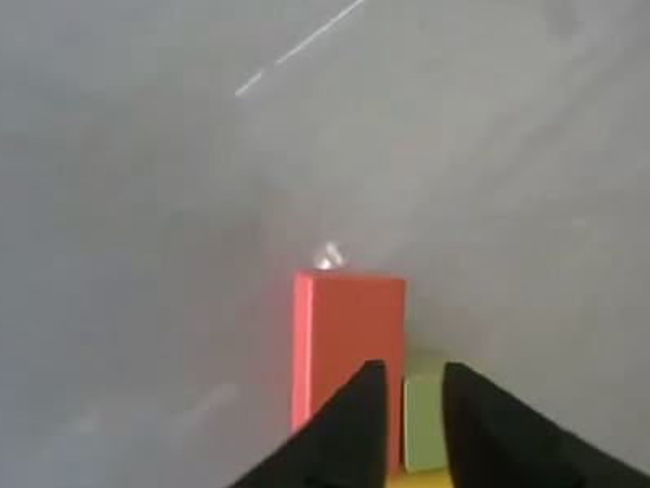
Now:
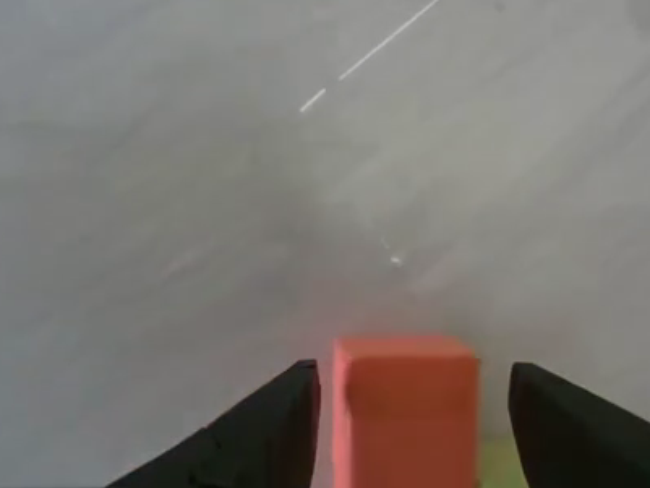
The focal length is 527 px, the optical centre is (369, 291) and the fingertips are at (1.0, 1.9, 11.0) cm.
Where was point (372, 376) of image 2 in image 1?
[324, 294]
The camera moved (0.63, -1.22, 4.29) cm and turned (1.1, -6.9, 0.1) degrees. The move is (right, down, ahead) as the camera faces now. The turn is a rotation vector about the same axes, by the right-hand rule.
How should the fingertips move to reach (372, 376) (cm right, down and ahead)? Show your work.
Same point in image 1: (324, 294)
Lens distortion: small
Without the rotation = (324, 294) rotated by (-1.1, 6.9, -0.1) degrees = (388, 304)
Shift in y = 304 − 376 = -72 px
Pixels from centre = 304 − 291 = 13 px
Depth = (focal length × move down − pixels from centre × move ahead) / shift = (527 × (-1.22) − 13 × 4.29) / (-72) = (-642.94 − 55.77) / (-72) = -698.71 / (-72) = 9.7 cm
Right of the camera = (x − centre x) × depth / focal length = (372 − 369) × 9.7 / 527 = 0.1 cm
Down from the camera = (y − centre y) × depth / focal length = (376 − 291) × 9.7 / 527 = 1.6 cm
From the fingertips = (right, down, depth) − fingertips = (0.1, 1.6, 9.7) − (1.0, 1.9, 11.0) = (-0.9, -0.3, -1.3) cm
Between the fingers? yes
